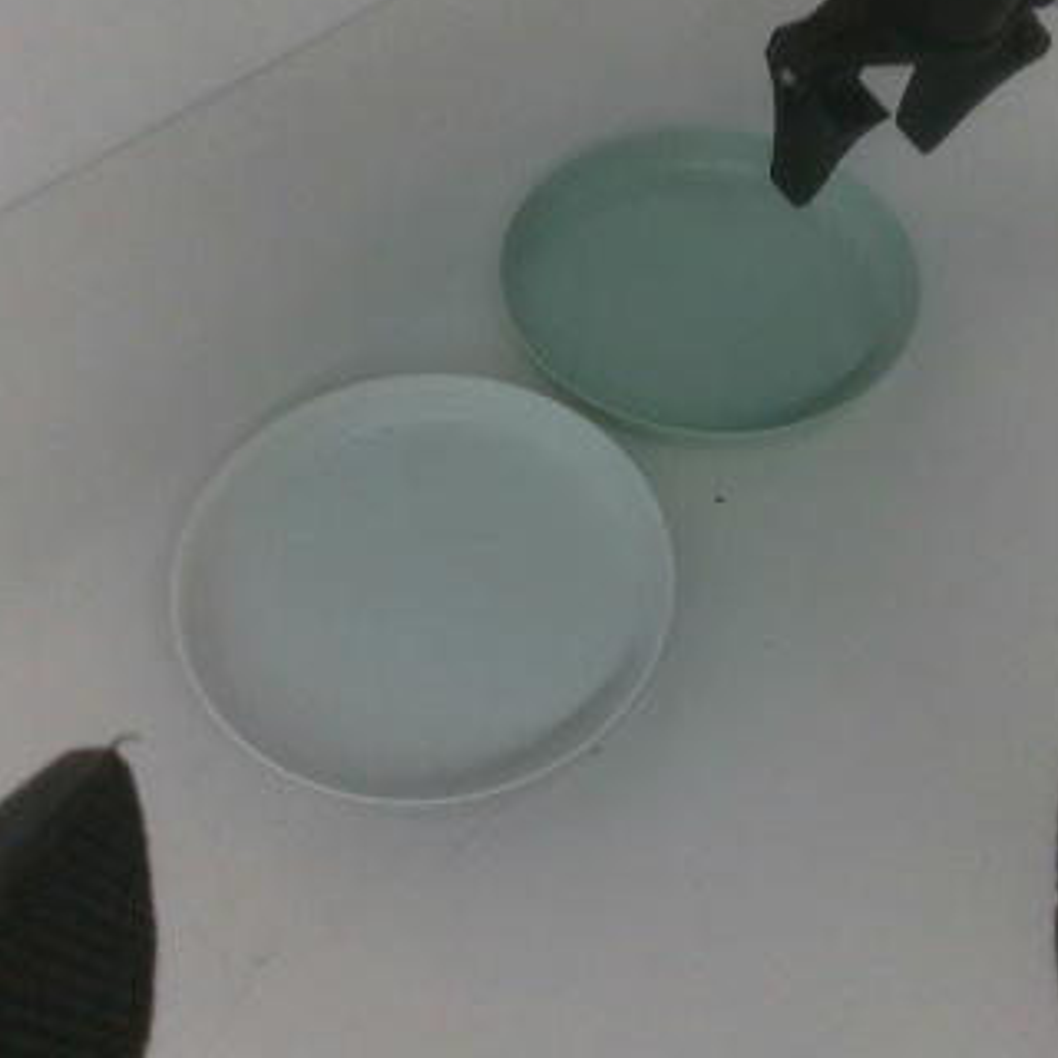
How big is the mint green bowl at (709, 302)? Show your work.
Physical span: about 18.1 cm
Edge pixels: (504, 282), (917, 282)
Span in pixels = 917 - 504 = 413 px
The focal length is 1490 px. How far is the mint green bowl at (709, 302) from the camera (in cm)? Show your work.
Distance = focal length * physical span / span in pixels = 1490 * 18.1 / 413 = 65.3 cm
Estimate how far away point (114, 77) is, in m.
0.695
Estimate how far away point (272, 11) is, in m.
0.739
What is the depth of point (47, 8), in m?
0.648
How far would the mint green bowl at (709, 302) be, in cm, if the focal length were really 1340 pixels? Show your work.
Distance = focal length * physical span / span in pixels = 1340 * 18.1 / 413 = 58.7 cm
